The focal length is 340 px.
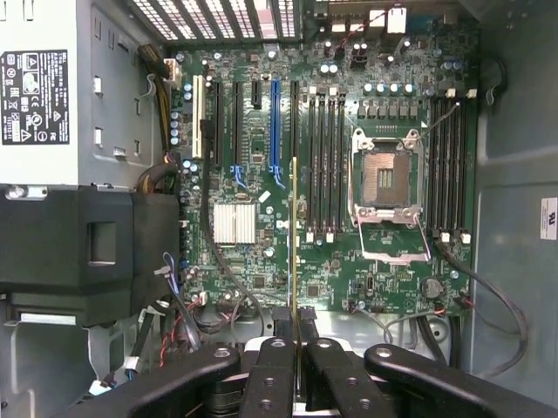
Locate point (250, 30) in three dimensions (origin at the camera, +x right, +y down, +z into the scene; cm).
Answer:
(-2.7, -18.1, 33.8)

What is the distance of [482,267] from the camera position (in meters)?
0.337

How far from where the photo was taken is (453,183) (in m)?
0.351

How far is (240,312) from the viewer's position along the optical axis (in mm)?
376

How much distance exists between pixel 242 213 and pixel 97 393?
20.1cm

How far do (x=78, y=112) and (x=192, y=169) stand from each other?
0.464 feet

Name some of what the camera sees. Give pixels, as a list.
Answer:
- ram (295, 244)

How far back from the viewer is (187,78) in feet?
1.217

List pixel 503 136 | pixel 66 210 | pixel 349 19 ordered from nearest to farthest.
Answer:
pixel 66 210 → pixel 503 136 → pixel 349 19

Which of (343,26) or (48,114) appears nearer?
(48,114)

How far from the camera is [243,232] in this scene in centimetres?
36.7

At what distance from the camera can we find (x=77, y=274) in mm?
235

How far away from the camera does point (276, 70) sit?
36.4cm

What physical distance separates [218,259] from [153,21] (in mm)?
240

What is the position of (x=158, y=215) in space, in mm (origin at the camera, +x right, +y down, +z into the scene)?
(-107, 2, 307)

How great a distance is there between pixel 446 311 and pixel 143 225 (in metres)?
0.314

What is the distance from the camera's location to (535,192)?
0.261 metres
